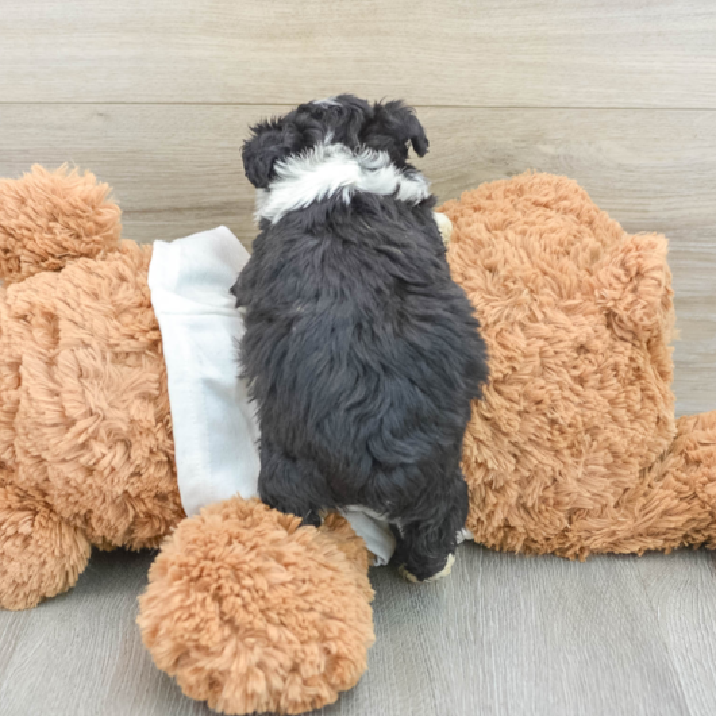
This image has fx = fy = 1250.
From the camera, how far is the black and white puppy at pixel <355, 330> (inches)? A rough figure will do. It's roughly 25 inches from the lens.
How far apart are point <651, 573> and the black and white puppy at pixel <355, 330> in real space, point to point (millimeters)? roughly 258 millimeters
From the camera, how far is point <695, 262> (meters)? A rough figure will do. Estimated at 0.89 meters.
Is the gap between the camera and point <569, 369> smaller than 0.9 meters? yes
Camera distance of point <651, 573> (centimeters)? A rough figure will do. Looks like 76 centimeters.
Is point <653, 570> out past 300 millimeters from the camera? yes
